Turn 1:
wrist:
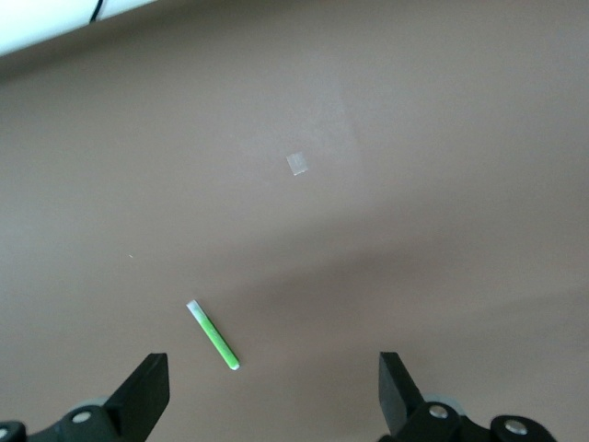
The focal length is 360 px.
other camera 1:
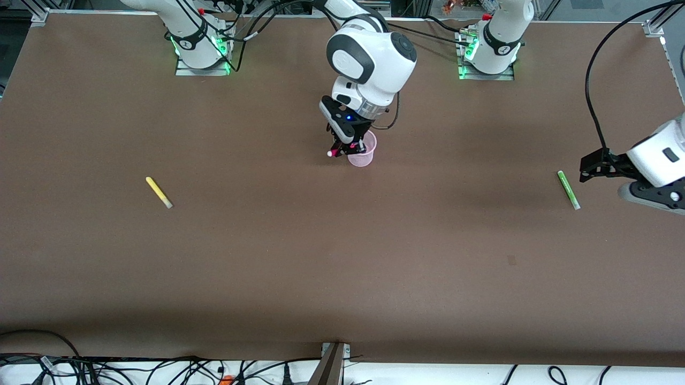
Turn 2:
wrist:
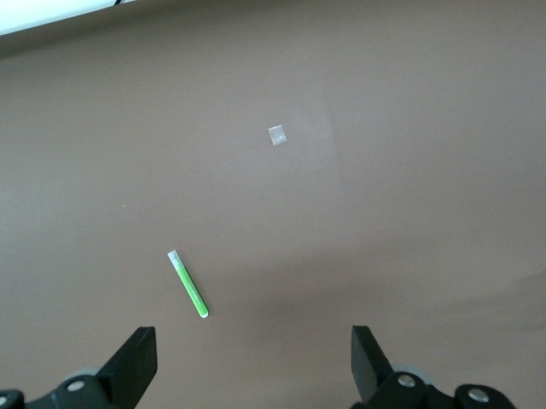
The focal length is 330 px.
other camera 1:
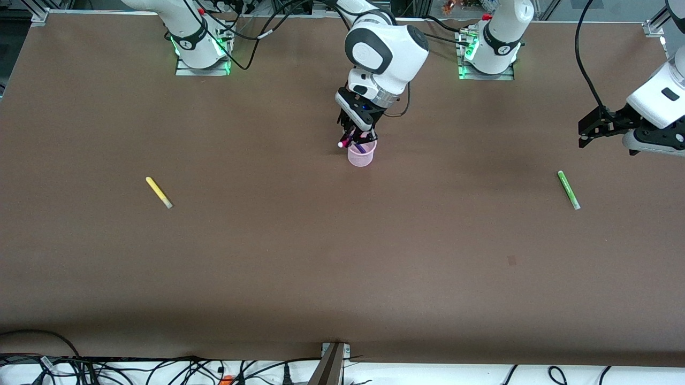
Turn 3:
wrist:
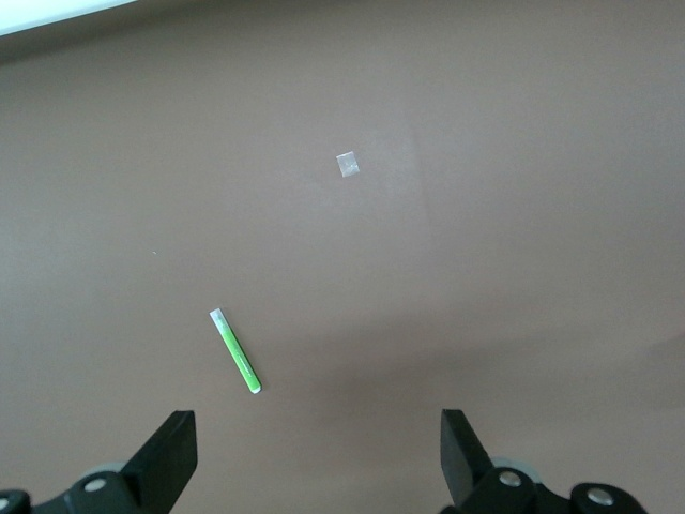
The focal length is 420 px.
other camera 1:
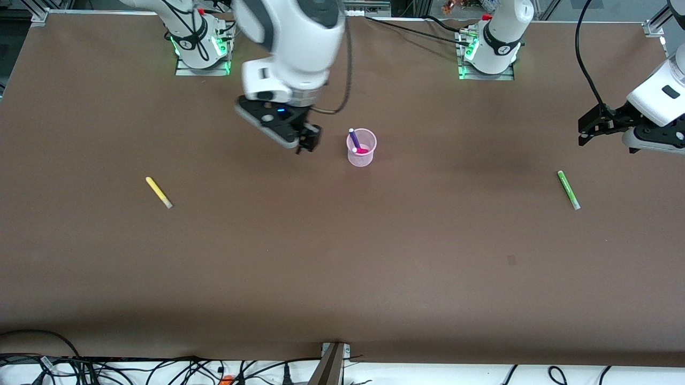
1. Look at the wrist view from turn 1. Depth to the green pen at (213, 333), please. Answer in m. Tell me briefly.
It's about 0.569 m away.
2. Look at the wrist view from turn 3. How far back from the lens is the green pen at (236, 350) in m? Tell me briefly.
Around 0.584 m.
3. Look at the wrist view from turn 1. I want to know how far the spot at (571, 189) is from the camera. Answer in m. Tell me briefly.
Around 0.519 m.
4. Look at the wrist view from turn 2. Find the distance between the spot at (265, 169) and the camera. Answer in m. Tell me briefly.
About 0.567 m from the camera.
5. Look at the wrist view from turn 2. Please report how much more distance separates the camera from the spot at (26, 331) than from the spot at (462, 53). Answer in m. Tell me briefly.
Roughly 0.089 m.
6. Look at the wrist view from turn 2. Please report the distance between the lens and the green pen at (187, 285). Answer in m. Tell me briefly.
Somewhere near 0.582 m.
